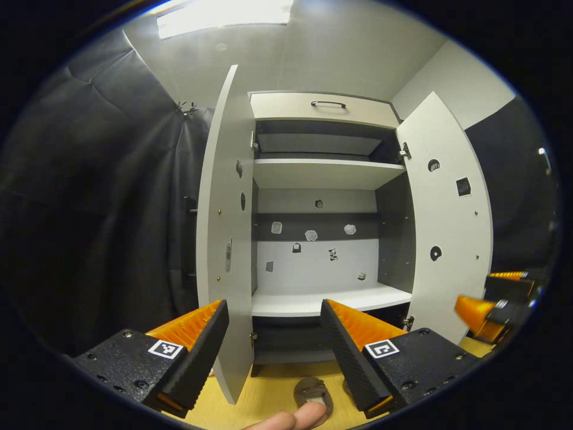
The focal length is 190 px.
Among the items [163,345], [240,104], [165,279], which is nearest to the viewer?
[163,345]

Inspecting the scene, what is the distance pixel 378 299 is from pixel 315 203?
17.32 inches

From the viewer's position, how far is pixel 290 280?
0.668 m

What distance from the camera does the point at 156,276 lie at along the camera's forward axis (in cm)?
56.9

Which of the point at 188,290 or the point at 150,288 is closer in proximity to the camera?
the point at 150,288

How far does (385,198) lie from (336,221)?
8.43 inches

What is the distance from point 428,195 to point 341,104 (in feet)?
1.353

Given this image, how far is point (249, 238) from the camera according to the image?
401 mm

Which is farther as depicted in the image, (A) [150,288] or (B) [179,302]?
(B) [179,302]

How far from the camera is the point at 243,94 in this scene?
34.0 cm

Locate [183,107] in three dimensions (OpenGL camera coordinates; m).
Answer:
(-0.562, 0.690, -0.794)

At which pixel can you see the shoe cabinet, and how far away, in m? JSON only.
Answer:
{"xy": [319, 202], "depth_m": 0.713}

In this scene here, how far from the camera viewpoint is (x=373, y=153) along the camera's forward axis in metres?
0.696

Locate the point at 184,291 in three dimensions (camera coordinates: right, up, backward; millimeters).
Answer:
(-417, -359, -651)

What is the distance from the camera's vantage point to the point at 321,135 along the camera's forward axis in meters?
0.605

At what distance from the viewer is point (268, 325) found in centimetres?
61.3

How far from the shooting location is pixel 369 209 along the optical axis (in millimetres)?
720

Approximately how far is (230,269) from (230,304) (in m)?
0.061
